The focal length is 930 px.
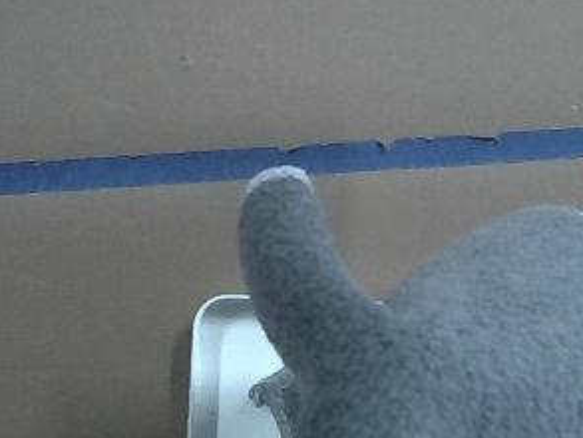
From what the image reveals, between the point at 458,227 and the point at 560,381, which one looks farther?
the point at 458,227

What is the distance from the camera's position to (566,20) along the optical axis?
0.304 meters

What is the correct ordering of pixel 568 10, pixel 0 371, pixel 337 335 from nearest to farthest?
pixel 337 335
pixel 0 371
pixel 568 10

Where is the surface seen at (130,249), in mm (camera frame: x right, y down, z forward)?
(-50, 10, 289)

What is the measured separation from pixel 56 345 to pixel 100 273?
0.026 m

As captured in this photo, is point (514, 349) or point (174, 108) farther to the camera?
point (174, 108)

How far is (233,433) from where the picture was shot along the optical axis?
0.286 meters

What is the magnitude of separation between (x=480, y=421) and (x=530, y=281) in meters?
0.029

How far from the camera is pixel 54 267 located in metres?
0.286

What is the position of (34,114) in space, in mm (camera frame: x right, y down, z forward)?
(-80, -32, 289)

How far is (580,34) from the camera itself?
30.4 centimetres

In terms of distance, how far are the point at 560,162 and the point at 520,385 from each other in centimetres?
16.2

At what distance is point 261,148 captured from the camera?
294mm

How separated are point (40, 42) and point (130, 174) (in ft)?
0.162

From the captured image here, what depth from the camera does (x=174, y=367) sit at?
0.287 metres

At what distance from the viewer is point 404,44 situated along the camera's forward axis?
0.984 ft

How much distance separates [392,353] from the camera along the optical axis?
0.152 metres

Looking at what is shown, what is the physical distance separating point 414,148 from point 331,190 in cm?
3.0

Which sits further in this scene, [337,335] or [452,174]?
[452,174]

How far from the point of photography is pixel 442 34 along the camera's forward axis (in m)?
0.301

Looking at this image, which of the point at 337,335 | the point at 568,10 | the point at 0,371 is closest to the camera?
the point at 337,335

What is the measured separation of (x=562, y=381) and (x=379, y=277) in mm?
139

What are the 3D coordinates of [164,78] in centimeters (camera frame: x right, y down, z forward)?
(-4.0, -4.4, 29.3)
